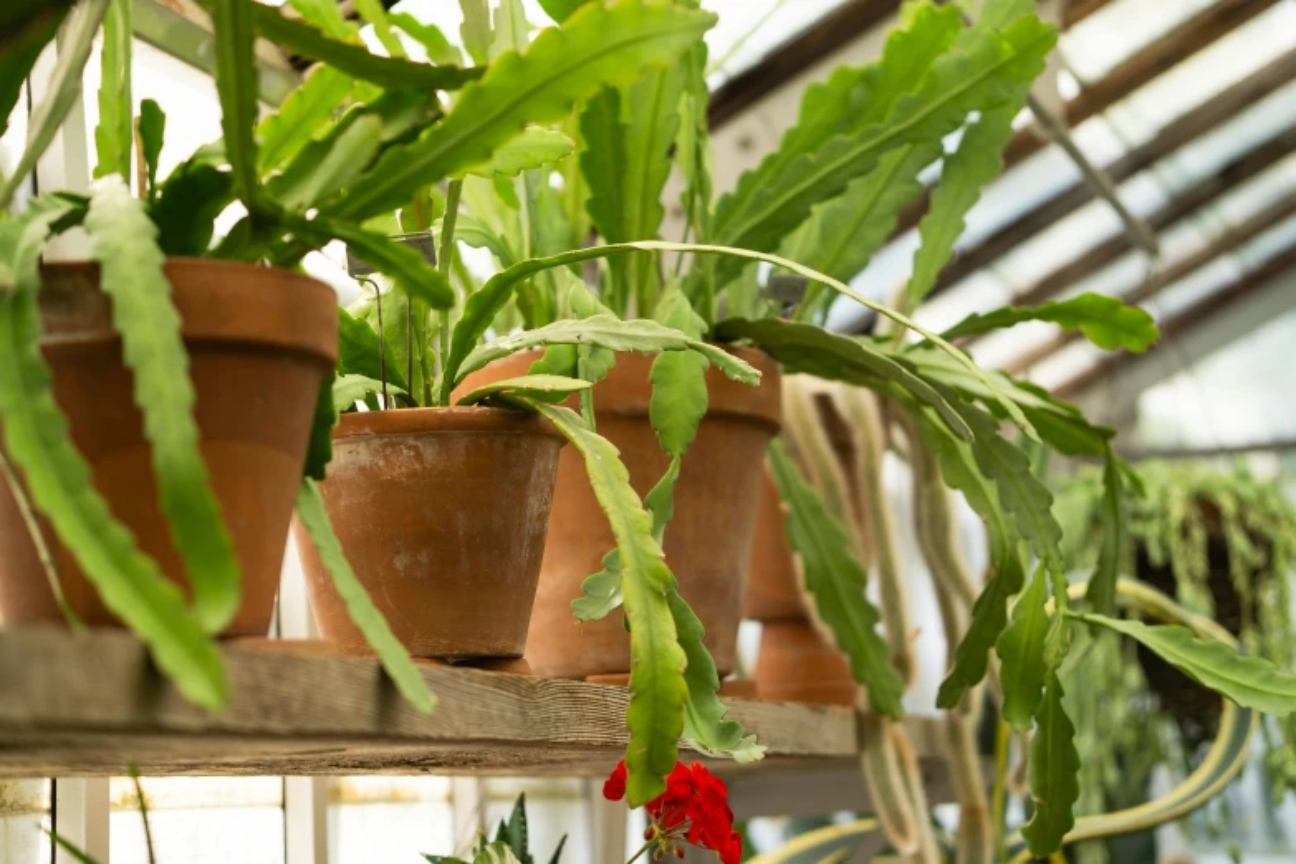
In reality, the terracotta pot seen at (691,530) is 0.24 m wide.
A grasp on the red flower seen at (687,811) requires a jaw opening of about 0.07 m.
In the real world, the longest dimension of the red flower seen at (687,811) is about 0.10 m.
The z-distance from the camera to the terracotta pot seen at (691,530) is 1.58 m.
